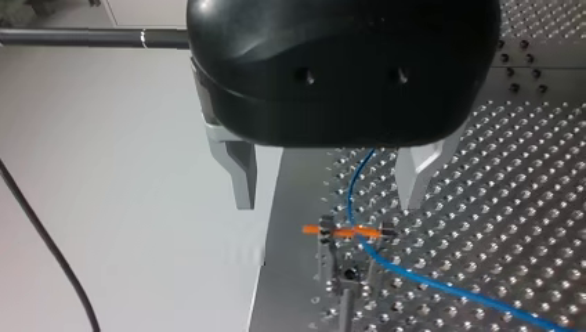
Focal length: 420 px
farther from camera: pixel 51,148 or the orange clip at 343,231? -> pixel 51,148
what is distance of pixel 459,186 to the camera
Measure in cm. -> roughly 39.8 cm
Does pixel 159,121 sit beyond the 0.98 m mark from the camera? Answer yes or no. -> yes
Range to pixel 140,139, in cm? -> roughly 136.3 cm
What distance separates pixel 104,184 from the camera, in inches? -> roughly 48.3 in
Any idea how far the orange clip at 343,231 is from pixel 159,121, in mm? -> roughly 1347 mm
